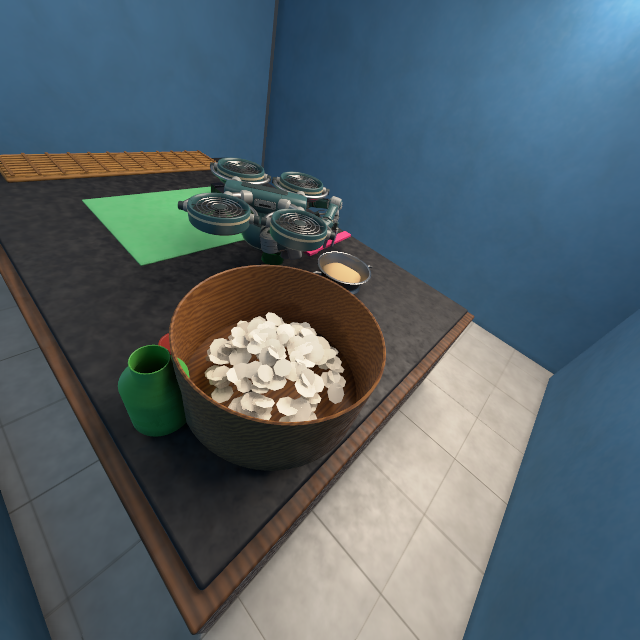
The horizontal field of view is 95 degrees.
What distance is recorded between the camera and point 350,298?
3.797ft

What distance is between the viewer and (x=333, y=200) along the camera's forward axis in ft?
4.865

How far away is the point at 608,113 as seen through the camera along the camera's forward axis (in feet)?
6.362

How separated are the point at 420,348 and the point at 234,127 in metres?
3.644

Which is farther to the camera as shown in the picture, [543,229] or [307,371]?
[543,229]

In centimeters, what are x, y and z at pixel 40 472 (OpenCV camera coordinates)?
(-131.3, 71.6, 136.7)

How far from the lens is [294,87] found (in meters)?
3.452

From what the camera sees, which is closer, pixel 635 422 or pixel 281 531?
pixel 281 531

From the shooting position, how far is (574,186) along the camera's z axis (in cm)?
218.2

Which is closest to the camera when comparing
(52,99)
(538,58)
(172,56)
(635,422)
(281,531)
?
(281,531)

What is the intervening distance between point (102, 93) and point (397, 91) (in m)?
2.661

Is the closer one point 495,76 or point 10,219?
point 10,219

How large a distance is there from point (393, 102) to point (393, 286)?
2.125 m

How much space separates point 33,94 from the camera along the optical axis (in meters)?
2.297

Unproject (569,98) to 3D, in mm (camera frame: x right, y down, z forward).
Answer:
(1740, -1545, 2029)

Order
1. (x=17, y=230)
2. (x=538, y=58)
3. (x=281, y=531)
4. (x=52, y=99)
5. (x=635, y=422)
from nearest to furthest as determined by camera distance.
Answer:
1. (x=281, y=531)
2. (x=635, y=422)
3. (x=17, y=230)
4. (x=538, y=58)
5. (x=52, y=99)

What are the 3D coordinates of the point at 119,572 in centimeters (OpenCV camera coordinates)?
(-82.2, 103.5, 119.3)

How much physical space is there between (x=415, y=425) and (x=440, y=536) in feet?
2.059

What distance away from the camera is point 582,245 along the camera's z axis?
2.279 meters

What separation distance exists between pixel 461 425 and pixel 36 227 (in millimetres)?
2815

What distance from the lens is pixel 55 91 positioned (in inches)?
93.30

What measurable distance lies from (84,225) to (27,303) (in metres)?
0.602

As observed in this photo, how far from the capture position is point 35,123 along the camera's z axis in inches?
94.33
